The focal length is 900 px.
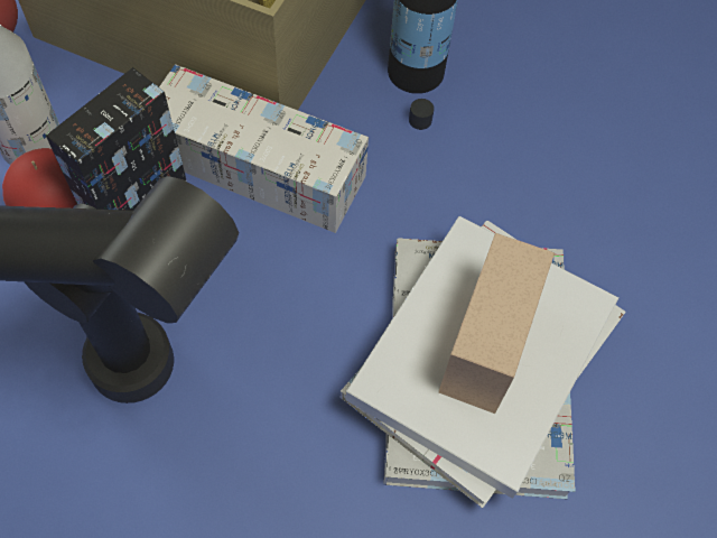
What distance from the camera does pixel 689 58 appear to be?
0.97 meters

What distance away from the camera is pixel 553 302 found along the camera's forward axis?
2.472 feet

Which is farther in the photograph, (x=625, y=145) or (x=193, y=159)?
(x=625, y=145)

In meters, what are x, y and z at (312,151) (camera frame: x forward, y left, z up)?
(0.815, 0.042, 0.107)

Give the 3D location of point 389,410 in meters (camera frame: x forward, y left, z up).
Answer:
(0.704, -0.024, -0.111)

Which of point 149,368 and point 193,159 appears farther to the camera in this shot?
point 193,159

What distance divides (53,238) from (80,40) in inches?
19.58

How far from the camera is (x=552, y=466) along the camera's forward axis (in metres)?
0.73

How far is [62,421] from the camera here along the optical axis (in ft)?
2.48

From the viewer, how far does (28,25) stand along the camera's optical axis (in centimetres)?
93.6

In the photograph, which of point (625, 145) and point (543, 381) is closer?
point (543, 381)

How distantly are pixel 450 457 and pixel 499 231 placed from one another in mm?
218

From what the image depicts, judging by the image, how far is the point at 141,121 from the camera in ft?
2.37

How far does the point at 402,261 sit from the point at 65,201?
30.8 centimetres

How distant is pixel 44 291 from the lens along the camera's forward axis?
603 mm

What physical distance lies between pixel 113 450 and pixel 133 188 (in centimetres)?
22.4

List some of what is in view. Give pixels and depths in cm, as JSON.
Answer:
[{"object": "box", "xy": [427, 346], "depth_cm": 73.1}, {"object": "cap", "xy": [421, 113], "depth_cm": 89.5}]

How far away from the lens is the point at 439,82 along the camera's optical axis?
0.94 m
